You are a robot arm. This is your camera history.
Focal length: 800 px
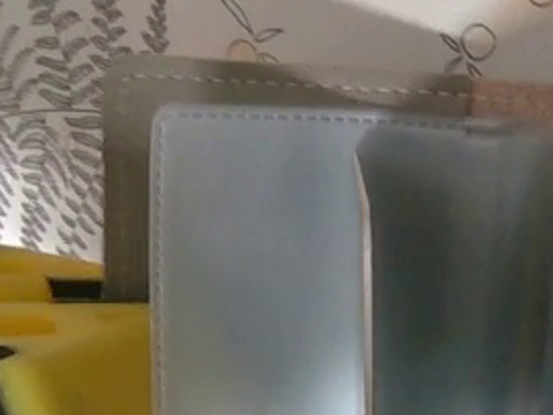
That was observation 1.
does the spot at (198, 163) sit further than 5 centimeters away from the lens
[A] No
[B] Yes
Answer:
[B] Yes
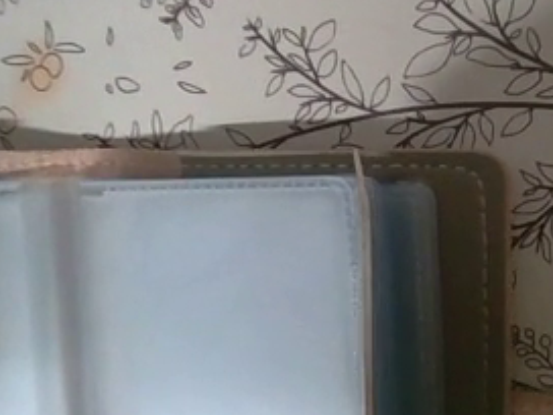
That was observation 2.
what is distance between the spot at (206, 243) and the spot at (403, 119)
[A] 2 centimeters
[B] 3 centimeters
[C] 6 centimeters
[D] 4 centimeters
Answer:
[D] 4 centimeters
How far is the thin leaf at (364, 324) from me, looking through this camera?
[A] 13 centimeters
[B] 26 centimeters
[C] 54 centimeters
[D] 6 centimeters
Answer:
[A] 13 centimeters
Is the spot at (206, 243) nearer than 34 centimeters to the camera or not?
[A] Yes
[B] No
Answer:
[A] Yes
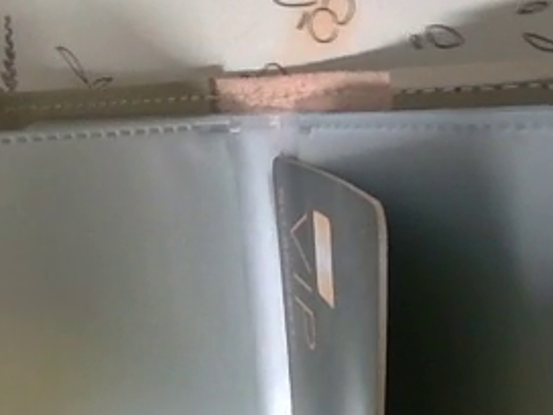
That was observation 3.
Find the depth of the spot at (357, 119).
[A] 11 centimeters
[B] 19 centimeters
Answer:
[A] 11 centimeters
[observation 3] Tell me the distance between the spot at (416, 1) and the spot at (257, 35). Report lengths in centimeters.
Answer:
3 centimeters.
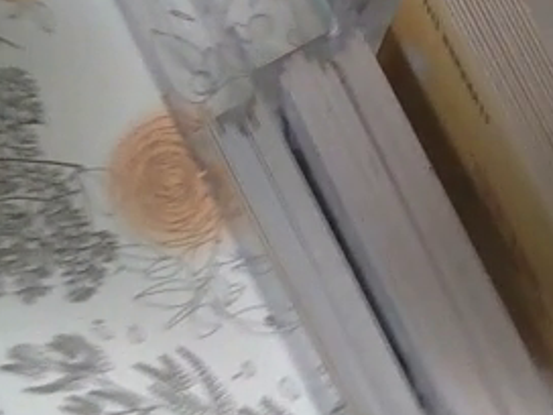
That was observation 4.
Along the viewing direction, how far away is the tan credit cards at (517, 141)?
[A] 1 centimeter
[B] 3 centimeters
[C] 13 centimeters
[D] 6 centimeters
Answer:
[C] 13 centimeters
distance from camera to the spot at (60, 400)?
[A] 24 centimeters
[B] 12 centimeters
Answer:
[A] 24 centimeters
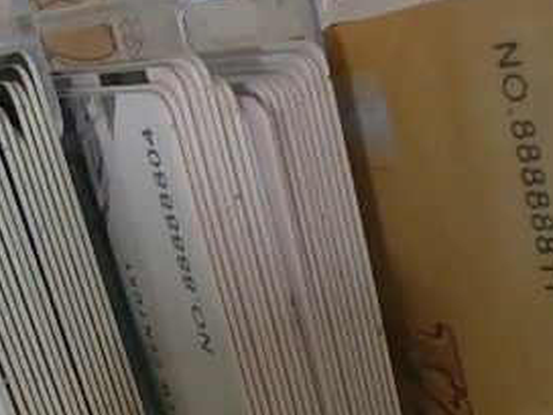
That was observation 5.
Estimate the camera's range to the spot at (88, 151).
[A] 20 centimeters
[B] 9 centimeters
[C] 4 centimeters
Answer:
[B] 9 centimeters
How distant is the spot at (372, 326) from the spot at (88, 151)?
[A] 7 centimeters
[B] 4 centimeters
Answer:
[B] 4 centimeters
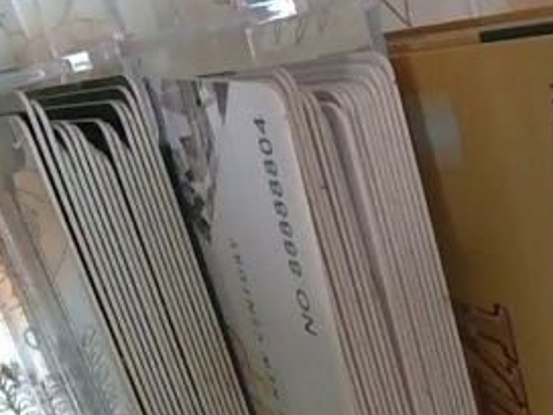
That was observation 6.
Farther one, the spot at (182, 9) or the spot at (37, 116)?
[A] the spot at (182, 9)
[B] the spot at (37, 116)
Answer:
[A] the spot at (182, 9)
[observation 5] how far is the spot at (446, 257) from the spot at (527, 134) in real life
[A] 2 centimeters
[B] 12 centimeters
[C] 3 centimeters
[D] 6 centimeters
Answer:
[A] 2 centimeters
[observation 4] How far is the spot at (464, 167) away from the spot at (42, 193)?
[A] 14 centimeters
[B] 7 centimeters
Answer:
[A] 14 centimeters
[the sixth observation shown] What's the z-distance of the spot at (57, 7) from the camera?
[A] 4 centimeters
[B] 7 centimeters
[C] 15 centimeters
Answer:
[C] 15 centimeters
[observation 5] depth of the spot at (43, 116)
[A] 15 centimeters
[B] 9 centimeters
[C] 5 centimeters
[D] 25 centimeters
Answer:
[B] 9 centimeters
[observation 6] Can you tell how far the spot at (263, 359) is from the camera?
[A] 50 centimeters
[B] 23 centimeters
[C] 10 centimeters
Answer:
[C] 10 centimeters
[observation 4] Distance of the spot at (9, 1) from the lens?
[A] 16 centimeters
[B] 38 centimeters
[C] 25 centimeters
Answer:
[C] 25 centimeters
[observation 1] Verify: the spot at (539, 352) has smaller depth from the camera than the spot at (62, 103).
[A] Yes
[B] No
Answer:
[A] Yes
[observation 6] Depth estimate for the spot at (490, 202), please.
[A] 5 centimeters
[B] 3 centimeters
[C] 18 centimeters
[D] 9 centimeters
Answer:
[D] 9 centimeters
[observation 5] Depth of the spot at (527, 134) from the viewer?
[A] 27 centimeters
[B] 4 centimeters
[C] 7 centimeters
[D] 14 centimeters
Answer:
[C] 7 centimeters
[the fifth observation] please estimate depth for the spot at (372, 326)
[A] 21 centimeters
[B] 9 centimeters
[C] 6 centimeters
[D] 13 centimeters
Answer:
[B] 9 centimeters
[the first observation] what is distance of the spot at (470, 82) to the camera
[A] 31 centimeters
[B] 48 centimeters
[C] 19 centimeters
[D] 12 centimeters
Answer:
[D] 12 centimeters
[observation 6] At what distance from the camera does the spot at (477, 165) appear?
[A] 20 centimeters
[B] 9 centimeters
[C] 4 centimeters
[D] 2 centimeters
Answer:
[B] 9 centimeters
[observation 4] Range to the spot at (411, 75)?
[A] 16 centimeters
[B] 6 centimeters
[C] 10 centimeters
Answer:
[A] 16 centimeters
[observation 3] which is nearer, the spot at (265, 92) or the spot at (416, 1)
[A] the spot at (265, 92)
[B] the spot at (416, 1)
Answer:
[B] the spot at (416, 1)
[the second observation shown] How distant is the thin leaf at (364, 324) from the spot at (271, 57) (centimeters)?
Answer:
5 centimeters.
